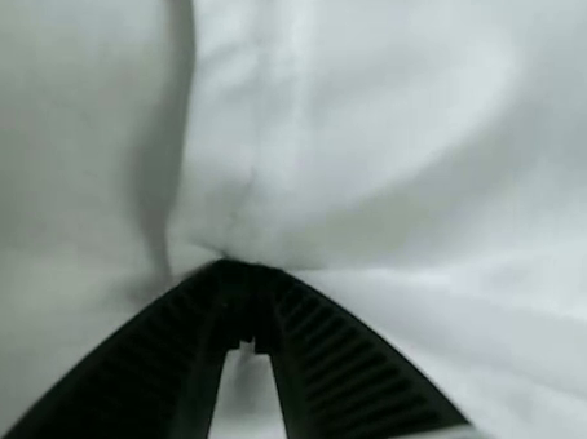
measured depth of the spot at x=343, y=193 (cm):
12.4
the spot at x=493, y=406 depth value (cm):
15.9
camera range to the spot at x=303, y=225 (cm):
12.7
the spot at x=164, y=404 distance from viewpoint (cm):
9.0
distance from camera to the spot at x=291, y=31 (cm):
10.7
